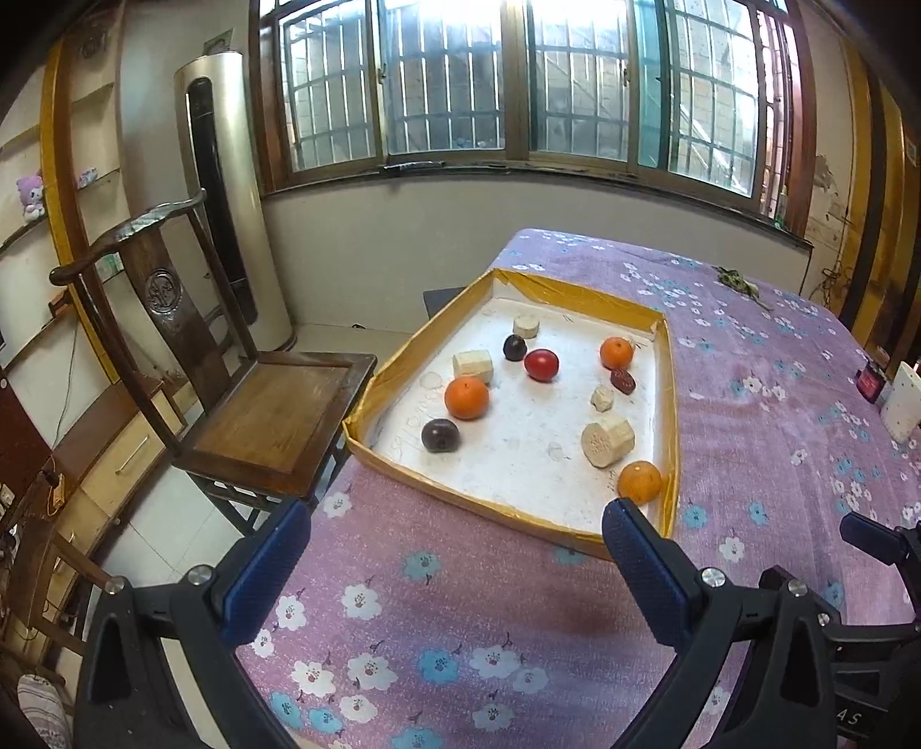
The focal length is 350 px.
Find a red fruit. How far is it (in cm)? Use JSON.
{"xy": [541, 363], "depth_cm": 31.6}
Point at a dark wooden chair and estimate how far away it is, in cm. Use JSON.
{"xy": [271, 421], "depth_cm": 70.9}
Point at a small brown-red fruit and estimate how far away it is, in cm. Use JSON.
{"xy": [623, 381], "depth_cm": 31.2}
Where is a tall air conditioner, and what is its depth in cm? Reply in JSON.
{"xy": [231, 190], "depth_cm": 117.9}
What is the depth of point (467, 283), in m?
1.561
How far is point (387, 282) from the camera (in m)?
1.671
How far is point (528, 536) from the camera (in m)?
0.217
